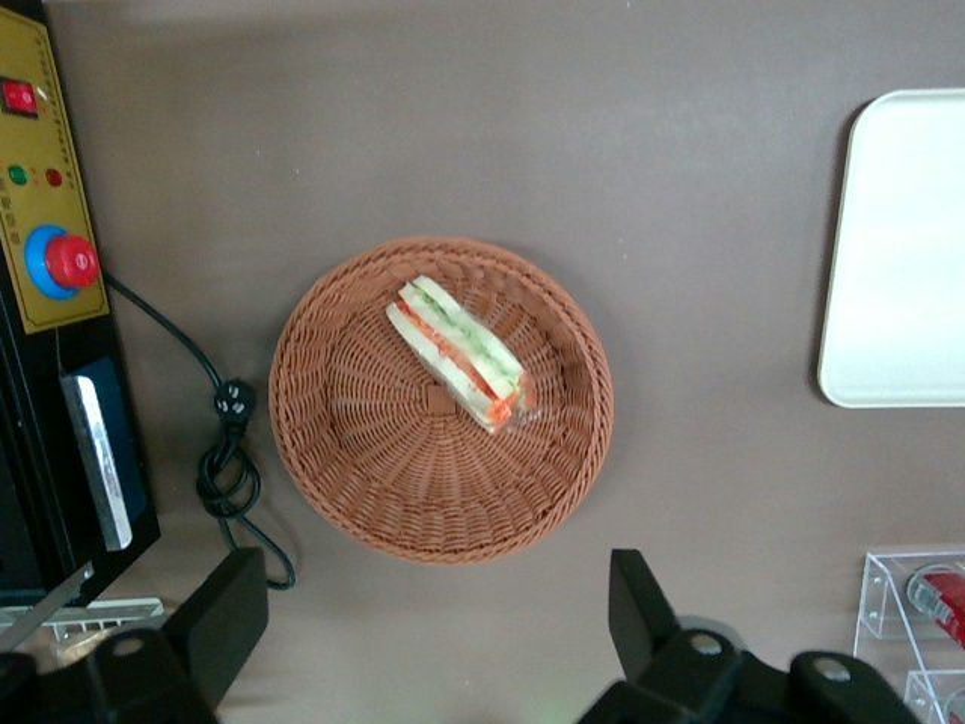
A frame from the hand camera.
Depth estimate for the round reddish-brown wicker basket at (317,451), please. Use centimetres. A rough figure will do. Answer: 54 cm
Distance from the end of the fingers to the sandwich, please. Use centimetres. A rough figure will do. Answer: 29 cm
